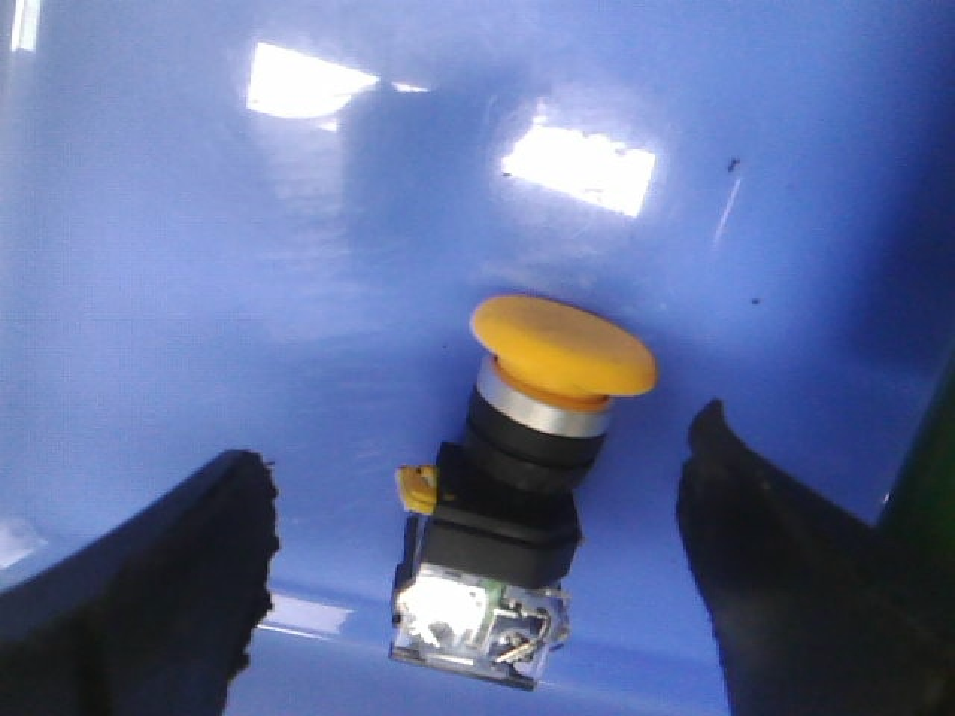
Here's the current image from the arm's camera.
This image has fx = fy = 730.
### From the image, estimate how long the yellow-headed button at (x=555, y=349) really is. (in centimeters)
The longest side of the yellow-headed button at (x=555, y=349) is approximately 3.7 centimeters.

